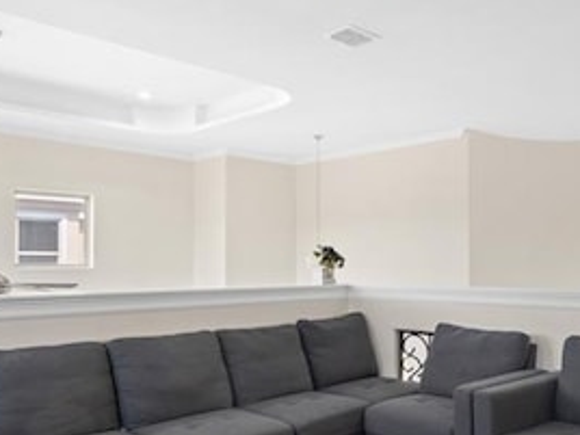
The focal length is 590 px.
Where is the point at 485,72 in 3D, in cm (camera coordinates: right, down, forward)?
(146, -104, 446)

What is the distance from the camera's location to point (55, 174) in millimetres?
6247

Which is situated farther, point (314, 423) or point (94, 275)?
point (94, 275)

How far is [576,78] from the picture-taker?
4.57 meters

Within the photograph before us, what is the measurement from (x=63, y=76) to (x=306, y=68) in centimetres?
229

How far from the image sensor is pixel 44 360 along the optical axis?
291 cm

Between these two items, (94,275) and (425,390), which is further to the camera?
(94,275)

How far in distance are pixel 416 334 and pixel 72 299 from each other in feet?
8.01

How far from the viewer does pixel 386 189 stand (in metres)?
6.91

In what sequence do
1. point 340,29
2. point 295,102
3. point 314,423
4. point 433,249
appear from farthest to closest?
point 433,249, point 295,102, point 340,29, point 314,423

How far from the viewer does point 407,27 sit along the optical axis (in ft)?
12.1

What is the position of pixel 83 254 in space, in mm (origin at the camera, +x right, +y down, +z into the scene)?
(-2210, 438, 6426)

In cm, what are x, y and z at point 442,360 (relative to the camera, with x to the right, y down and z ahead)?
(99, 93, 365)

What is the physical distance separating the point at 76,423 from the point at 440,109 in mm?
4105

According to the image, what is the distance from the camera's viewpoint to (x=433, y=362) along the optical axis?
3.69 m

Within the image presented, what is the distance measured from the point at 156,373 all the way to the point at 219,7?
6.70 feet

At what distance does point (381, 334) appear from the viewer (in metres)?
4.51

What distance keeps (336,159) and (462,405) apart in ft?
15.9

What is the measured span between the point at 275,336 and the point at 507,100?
2980 mm

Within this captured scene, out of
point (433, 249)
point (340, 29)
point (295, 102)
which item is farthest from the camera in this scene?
point (433, 249)

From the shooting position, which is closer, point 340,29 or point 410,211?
point 340,29

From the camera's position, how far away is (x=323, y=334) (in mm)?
4114

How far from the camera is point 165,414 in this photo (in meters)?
3.11
